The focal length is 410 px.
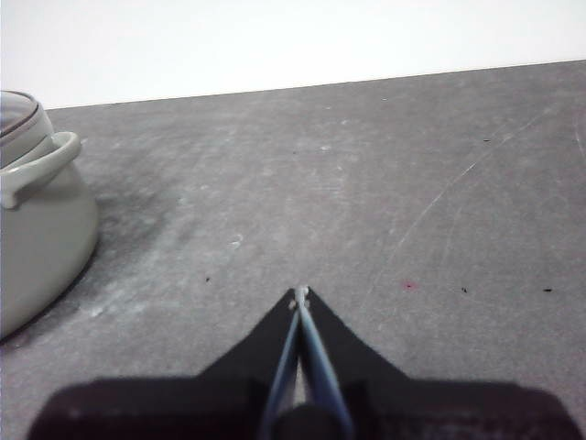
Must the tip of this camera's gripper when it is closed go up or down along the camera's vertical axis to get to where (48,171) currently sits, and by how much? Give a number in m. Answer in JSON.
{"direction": "up", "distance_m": 0.057}

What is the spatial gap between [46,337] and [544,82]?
679 mm

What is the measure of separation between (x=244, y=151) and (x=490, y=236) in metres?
0.329

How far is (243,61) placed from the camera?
761 millimetres

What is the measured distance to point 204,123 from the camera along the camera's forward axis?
0.666m

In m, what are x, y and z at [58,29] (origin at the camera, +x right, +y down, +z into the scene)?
(-0.456, -0.356, 0.779)

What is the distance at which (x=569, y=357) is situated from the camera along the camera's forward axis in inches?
9.26

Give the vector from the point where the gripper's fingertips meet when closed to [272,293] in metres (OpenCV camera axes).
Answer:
(-0.021, 0.031, 0.179)

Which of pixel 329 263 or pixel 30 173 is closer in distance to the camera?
pixel 30 173

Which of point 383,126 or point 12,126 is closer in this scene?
point 12,126

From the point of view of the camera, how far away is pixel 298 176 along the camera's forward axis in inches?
18.37

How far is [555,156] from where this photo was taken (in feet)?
1.388

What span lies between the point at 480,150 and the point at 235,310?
0.321m

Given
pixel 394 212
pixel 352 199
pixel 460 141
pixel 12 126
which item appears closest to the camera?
pixel 12 126

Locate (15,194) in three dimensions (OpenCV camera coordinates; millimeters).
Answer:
(-187, -16, 272)

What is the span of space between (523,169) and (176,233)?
347 millimetres

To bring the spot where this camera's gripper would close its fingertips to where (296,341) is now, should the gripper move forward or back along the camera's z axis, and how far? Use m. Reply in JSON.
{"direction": "back", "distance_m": 0.021}

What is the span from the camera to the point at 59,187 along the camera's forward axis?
31.5 centimetres

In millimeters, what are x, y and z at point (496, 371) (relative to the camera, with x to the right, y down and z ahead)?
(111, 86, 234)

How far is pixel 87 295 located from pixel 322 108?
0.440 metres

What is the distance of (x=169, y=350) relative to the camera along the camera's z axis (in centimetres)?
28.1

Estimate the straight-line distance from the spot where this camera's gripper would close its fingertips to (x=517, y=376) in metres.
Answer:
0.167

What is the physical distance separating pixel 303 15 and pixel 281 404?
2.351 ft

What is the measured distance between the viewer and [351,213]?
38.9 cm

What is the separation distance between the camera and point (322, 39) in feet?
2.350

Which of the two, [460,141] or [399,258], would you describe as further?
[460,141]

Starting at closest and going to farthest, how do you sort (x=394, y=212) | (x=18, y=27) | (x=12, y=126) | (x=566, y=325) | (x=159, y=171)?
(x=566, y=325) → (x=12, y=126) → (x=394, y=212) → (x=159, y=171) → (x=18, y=27)
